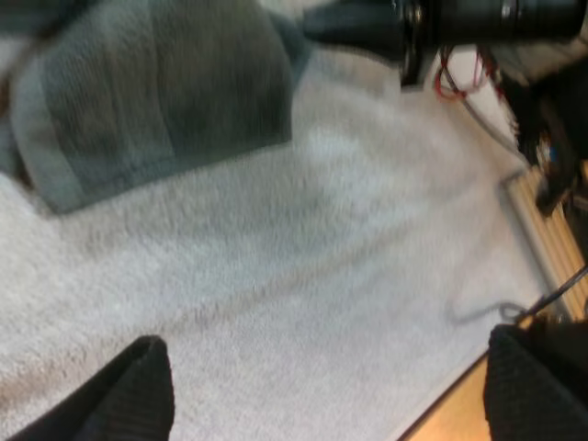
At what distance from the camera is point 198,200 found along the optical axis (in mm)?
348

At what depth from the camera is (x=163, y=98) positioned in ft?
1.011

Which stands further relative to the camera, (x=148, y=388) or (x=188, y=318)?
(x=188, y=318)

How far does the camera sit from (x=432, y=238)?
49.5cm

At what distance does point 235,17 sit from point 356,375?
241mm

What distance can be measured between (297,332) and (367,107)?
0.747ft

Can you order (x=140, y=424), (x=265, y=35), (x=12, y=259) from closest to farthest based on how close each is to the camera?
(x=140, y=424) < (x=12, y=259) < (x=265, y=35)

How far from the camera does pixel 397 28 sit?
347 millimetres

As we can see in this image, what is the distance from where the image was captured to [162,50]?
29.2cm

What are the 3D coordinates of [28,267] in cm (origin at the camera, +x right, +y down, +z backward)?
(-13.4, 1.8, -27.2)

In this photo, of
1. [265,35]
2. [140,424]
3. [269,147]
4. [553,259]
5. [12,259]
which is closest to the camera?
[140,424]

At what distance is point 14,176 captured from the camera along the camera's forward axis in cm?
28.2

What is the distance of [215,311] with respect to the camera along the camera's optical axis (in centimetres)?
33.0

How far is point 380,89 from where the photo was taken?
1.701 feet

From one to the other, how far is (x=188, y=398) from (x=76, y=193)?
0.125 metres

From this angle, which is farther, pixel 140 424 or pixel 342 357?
pixel 342 357

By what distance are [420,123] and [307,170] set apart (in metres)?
0.176

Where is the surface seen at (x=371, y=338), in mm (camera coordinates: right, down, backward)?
(47, 79, -407)

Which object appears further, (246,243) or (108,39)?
(246,243)

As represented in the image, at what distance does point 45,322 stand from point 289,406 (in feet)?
0.493

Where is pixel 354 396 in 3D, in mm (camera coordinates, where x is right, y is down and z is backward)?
(32, 112, -379)

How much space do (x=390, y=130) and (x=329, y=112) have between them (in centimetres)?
7.5

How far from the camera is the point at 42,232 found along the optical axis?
0.924 feet
